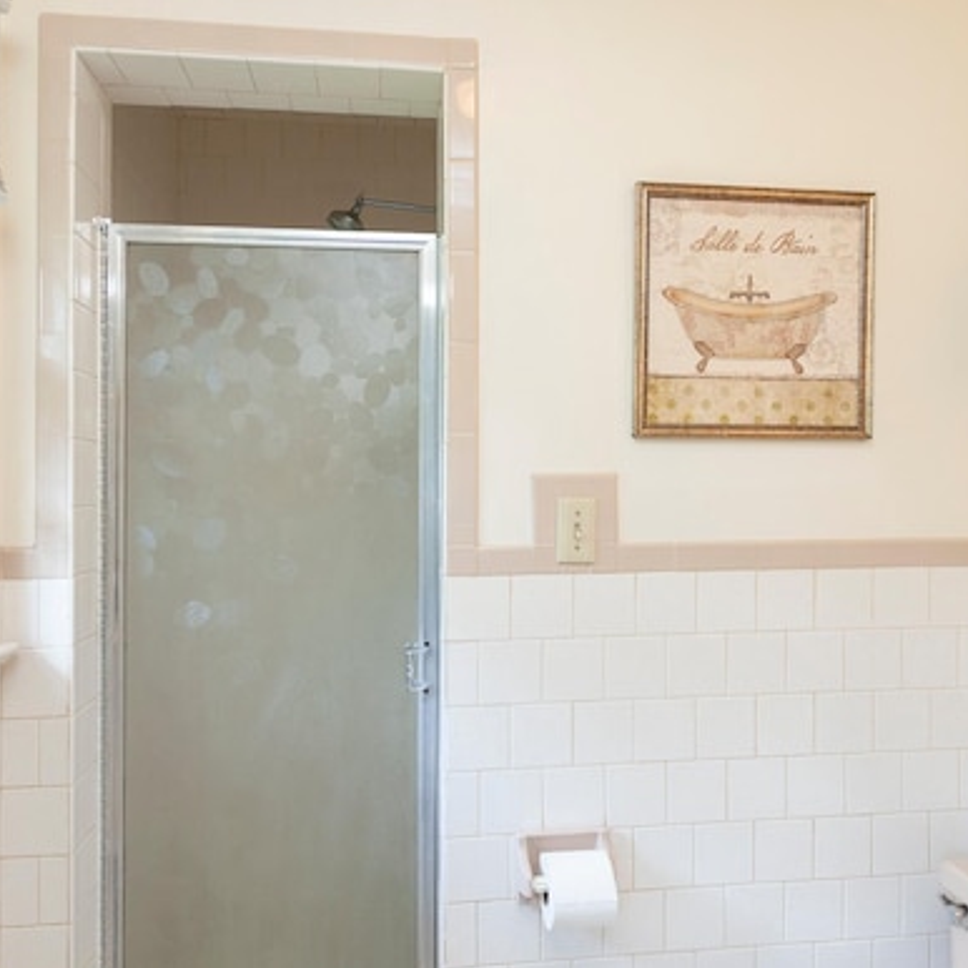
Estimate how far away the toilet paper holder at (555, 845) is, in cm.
159.4
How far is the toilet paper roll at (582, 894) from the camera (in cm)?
147.1
